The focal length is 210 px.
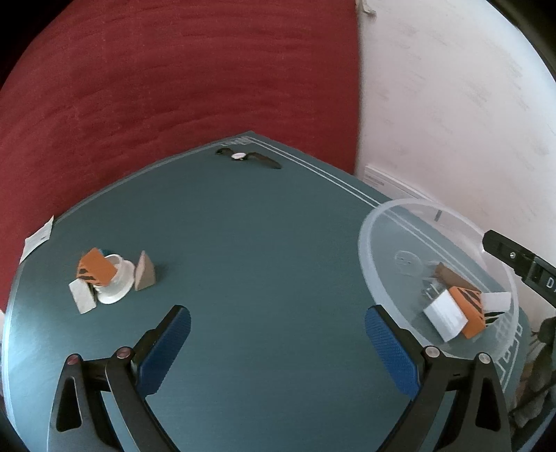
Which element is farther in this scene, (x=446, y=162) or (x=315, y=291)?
(x=446, y=162)

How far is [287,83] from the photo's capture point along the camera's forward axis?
52.3cm

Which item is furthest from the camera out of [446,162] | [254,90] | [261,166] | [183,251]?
[446,162]

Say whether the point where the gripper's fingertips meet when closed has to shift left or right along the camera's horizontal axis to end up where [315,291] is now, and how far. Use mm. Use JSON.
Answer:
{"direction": "right", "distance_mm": 34}

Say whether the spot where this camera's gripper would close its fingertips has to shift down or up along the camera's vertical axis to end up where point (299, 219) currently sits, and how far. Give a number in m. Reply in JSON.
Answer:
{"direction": "up", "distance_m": 0.067}

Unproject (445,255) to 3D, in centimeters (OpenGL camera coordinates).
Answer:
(21.6, -1.4, -21.8)

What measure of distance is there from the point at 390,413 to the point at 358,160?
101.0cm

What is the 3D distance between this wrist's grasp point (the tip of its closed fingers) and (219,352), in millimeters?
77

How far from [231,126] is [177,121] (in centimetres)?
15.3

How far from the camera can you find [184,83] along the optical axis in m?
0.382

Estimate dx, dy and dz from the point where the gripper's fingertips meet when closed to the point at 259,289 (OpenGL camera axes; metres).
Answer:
(-0.019, -0.007, -0.070)

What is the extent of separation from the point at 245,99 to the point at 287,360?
61.2cm

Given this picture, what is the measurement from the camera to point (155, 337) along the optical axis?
73 millimetres

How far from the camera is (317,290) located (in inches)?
7.78

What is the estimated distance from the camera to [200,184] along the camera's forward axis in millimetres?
353

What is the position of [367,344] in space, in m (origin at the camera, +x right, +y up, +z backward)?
(0.074, -0.083, -0.156)

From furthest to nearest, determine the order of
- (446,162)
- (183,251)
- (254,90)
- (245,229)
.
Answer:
1. (446,162)
2. (254,90)
3. (245,229)
4. (183,251)

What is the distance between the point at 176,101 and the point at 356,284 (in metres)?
0.554

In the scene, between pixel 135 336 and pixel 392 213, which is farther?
pixel 392 213

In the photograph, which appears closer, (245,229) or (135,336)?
(135,336)

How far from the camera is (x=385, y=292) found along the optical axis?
0.151 meters

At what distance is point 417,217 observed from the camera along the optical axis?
0.253 m

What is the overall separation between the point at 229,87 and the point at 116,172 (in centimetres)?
37.0

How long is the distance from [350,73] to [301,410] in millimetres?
959

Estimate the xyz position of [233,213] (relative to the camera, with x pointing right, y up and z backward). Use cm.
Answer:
(-6.3, 4.3, -28.8)

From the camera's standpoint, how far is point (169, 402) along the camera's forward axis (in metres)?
0.120

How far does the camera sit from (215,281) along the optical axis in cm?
20.8
